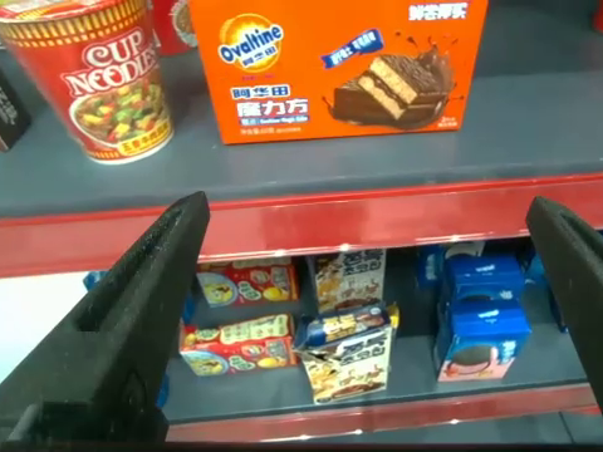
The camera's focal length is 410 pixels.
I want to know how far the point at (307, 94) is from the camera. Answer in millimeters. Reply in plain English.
It's about 276 millimeters away.

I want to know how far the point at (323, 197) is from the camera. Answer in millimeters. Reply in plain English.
It's about 262 millimeters away.

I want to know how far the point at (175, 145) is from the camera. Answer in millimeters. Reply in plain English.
It's about 310 millimeters away.

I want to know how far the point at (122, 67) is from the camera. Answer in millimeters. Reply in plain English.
It's about 250 millimeters away.

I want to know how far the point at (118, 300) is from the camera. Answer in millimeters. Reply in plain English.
It's about 89 millimeters away.

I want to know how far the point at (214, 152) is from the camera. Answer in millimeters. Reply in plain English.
It's about 300 millimeters away.

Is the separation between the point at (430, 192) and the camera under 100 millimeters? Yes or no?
no

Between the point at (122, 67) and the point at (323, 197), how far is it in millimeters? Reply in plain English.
Around 141 millimeters.

